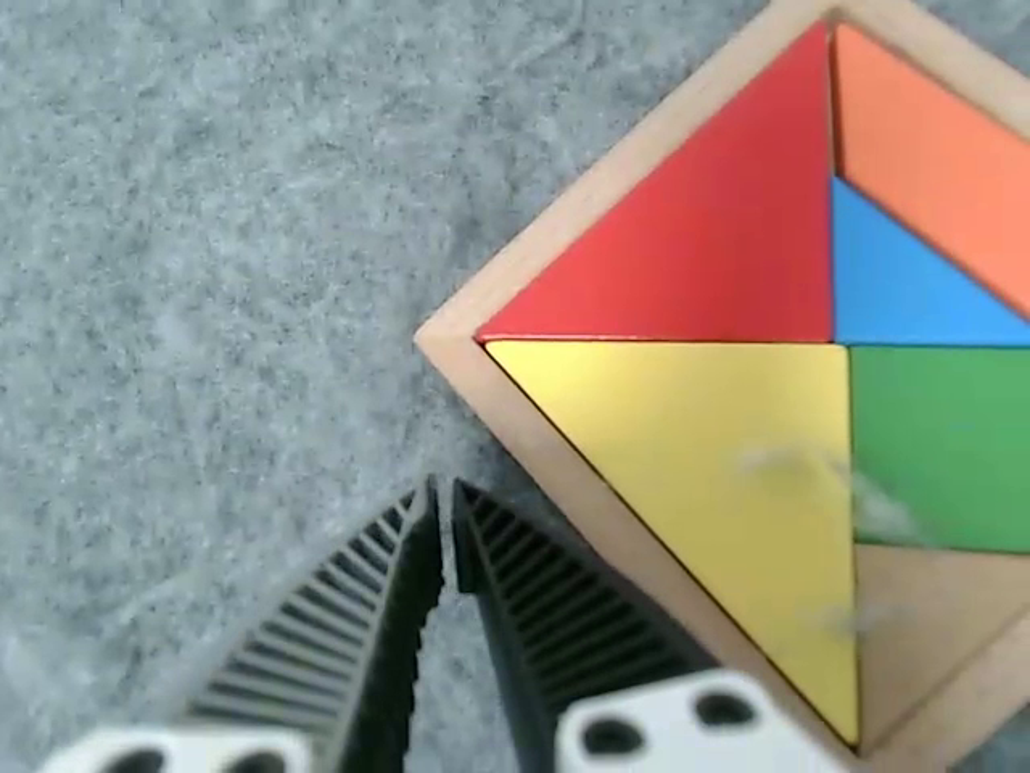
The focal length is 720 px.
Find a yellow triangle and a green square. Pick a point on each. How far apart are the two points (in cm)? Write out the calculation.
Yellow triangle: at (708, 467), depth ≈ 13.2 cm
Green square: at (940, 435), depth ≈ 12.4 cm
Difference across the image ≈ 3.8 cm
Depth difference = 13.2 − 12.4 = 0.8 cm
Total distance = √(difference across the image² + depth difference²) = √(3.8² + 0.8²) = 3.9 cm
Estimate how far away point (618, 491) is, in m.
0.135
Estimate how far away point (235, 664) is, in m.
0.087
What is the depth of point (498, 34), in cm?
15.7
